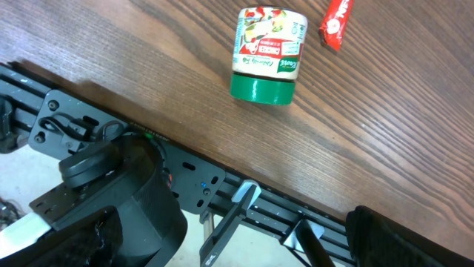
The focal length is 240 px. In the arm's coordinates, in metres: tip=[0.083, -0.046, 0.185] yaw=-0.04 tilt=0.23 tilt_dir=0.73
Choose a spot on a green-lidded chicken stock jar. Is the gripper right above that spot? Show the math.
Green-lidded chicken stock jar: pixel (272, 27)
Where the gripper would land: (209, 112)
Gap right in the image ≈ 0.052 m
Gap up in the image ≈ 0.087 m
Image right, in the arm's axes = (cos(yaw), sin(yaw)) = (cos(-0.04), sin(-0.04)) = (0.999, -0.040)
Image up, in the arm's axes = (-sin(yaw), cos(yaw)) = (0.040, 0.999)
Move = gap right × image right + gap up × image up = 0.052 × (0.999, -0.040) + 0.087 × (0.040, 0.999) = (0.055, 0.085) m
New position = tip + move = (0.083, -0.046) + (0.055, 0.085) = (0.138, 0.039) m
Length of the move = √(0.055² + 0.085²) = 0.101 m
Lined up (within 0.02 m)? 0.101 ≥ 0.02, so no
